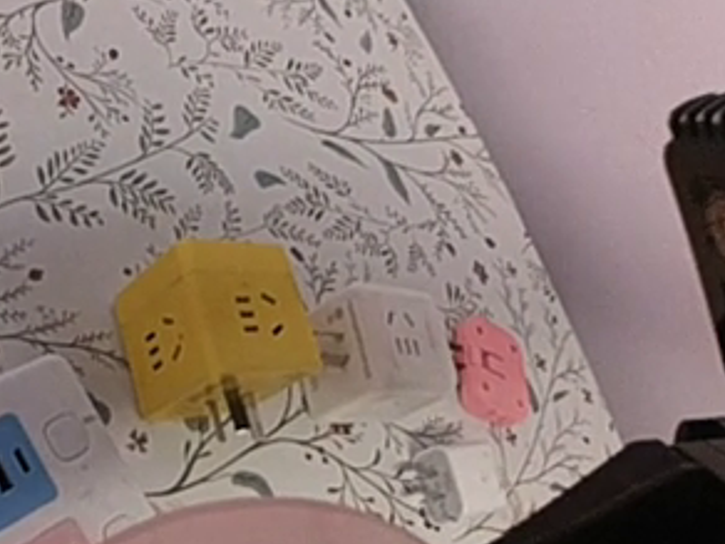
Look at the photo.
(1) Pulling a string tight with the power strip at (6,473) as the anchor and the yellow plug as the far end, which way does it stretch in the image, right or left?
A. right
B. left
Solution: A
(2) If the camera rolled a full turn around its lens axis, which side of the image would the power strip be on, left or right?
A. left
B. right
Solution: A
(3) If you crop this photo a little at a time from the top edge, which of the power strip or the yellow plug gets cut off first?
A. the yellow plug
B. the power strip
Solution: A
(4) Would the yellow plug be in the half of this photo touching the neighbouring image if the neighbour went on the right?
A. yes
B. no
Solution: B
